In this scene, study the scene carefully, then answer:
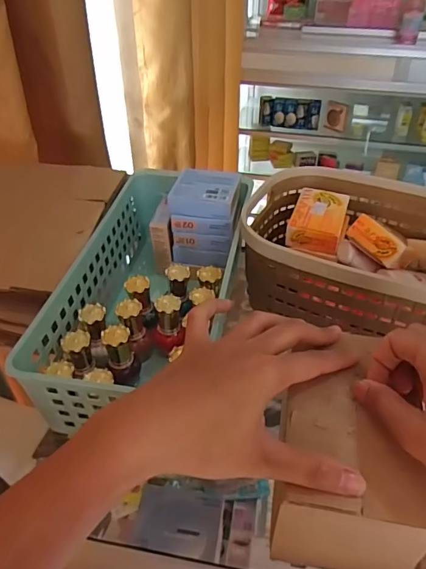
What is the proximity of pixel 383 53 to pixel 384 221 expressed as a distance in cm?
126.1

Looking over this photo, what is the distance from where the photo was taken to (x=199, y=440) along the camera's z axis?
9.01 inches

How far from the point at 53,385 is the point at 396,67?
1.557 metres

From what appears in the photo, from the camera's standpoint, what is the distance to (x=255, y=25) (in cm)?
169.6

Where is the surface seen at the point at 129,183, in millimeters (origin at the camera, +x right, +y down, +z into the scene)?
(-90, -109, 489)

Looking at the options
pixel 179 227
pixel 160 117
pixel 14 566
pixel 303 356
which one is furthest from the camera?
pixel 160 117

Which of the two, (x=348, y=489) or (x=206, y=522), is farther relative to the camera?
(x=206, y=522)

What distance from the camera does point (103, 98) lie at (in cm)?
119.3

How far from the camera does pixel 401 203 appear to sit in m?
0.461

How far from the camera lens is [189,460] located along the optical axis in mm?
226

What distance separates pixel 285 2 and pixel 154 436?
186.7cm

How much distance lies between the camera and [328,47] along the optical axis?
1.540 meters

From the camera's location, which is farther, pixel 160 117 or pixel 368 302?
pixel 160 117

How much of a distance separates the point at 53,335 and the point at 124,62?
775 mm

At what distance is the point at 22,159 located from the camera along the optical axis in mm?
626

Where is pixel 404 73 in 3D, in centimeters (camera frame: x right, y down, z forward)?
(61.7, -67.9, 145.7)

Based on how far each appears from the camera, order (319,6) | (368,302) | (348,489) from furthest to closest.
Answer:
1. (319,6)
2. (368,302)
3. (348,489)

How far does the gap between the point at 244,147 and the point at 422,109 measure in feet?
2.382

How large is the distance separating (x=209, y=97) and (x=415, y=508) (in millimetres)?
1137

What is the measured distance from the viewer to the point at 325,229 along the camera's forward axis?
17.12 inches

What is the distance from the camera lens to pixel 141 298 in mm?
398

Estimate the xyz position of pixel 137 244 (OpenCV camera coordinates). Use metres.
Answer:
(-0.086, -0.045, 0.516)

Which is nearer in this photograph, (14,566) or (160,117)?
(14,566)
